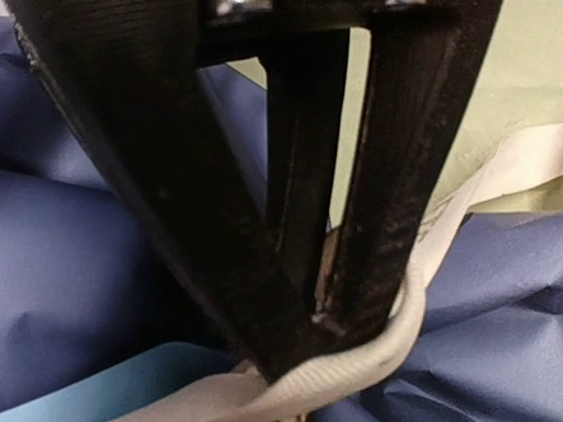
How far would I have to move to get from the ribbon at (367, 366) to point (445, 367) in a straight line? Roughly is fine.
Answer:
0.05 m
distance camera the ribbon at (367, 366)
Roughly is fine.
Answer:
0.07 m
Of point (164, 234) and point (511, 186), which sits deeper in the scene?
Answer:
point (511, 186)
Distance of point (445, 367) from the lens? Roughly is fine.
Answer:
0.11 m
